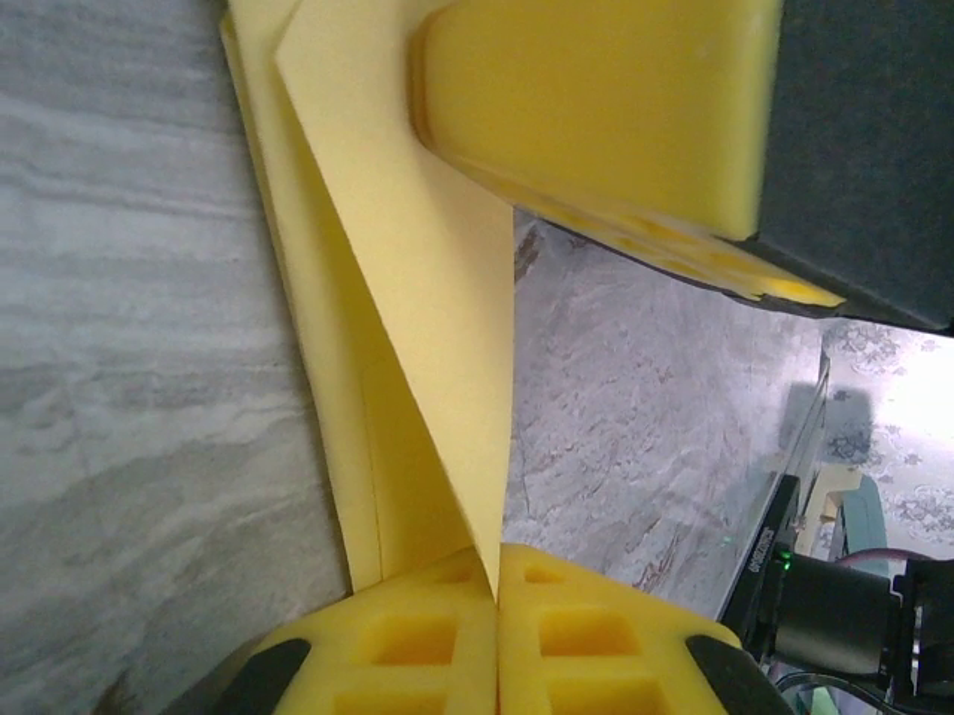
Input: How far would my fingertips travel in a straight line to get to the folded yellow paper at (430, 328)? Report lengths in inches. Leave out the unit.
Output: 1.7
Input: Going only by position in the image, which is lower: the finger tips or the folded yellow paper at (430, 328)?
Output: the finger tips
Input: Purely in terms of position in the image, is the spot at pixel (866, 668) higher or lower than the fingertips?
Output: lower
